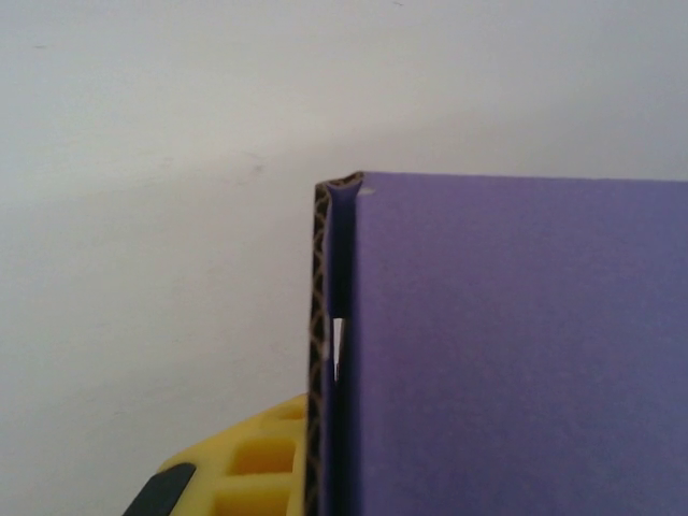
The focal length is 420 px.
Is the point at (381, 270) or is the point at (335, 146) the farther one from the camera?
point at (335, 146)
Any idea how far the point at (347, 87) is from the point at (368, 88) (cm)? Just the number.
1.0
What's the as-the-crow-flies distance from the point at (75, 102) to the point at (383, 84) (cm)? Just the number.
14.5
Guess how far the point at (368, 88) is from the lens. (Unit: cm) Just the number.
20.9
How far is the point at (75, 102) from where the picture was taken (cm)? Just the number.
19.1
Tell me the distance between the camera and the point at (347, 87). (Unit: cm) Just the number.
20.8
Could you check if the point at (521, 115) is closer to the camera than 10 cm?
no
